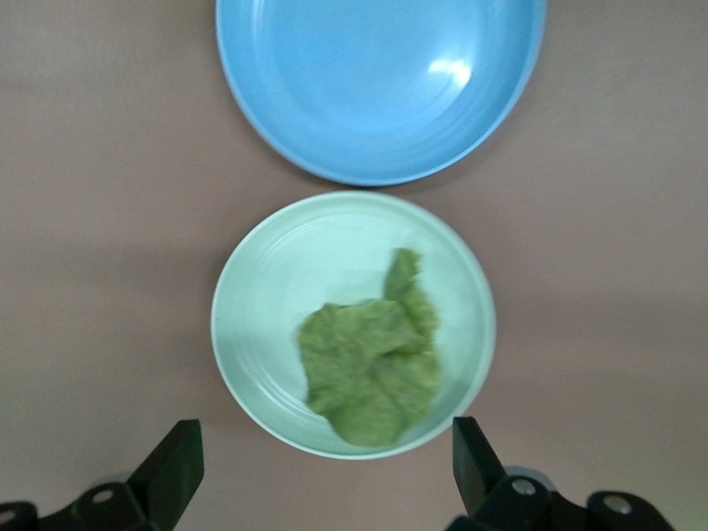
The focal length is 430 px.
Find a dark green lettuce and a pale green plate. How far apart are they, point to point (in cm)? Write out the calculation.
Dark green lettuce: pixel (372, 365), depth ≈ 32.3 cm
Pale green plate: pixel (266, 309), depth ≈ 33.3 cm
Difference across the image ≈ 9.2 cm
Depth difference = 33.3 − 32.3 = 1.0 cm
Total distance = √(difference across the image² + depth difference²) = √(9.2² + 1.0²) = 9.3 cm
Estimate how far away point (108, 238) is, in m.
0.33
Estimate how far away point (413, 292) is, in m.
0.32
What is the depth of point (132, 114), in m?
0.31
